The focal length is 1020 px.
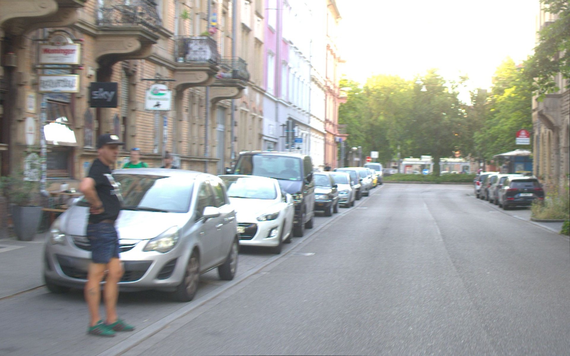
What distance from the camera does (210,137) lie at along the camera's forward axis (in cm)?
3580

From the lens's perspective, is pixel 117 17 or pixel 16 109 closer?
pixel 16 109

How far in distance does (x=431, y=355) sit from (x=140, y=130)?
19.2 metres

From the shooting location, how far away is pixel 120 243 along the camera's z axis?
351 inches

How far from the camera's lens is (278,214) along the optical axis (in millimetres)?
18476

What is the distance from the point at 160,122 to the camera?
1123 inches

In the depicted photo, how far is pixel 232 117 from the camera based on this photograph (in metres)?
40.7

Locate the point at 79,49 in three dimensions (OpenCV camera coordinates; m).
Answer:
(-3.90, -2.38, 19.49)

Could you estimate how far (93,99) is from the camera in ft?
74.2

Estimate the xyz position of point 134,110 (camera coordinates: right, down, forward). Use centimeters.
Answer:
(-389, -166, 2661)

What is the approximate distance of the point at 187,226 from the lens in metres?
11.4

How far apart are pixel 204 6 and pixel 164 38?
10.2m

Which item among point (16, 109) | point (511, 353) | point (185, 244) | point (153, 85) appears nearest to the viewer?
point (511, 353)

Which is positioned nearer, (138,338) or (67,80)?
(138,338)

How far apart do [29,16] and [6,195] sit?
3.12 m

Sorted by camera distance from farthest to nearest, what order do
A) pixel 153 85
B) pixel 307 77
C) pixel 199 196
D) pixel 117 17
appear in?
pixel 307 77, pixel 153 85, pixel 117 17, pixel 199 196

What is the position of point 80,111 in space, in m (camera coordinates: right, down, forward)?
(-4.45, -1.36, 22.31)

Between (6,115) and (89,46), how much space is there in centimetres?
249

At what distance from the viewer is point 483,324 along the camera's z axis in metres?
10.4

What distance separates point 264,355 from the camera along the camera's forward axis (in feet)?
27.5

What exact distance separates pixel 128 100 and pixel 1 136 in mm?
7816

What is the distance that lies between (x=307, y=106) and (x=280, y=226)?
46.8m
